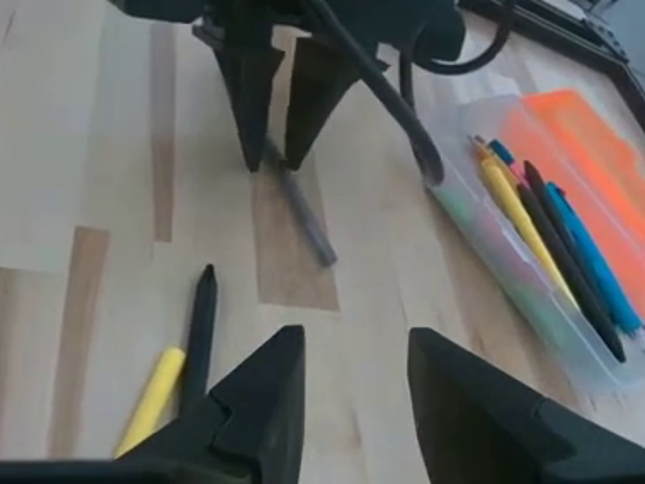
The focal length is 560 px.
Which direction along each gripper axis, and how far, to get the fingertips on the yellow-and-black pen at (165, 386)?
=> Shift 68 millimeters to the left, 72 millimeters down and 93 millimeters forward.
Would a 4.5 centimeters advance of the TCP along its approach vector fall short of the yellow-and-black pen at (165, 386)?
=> yes
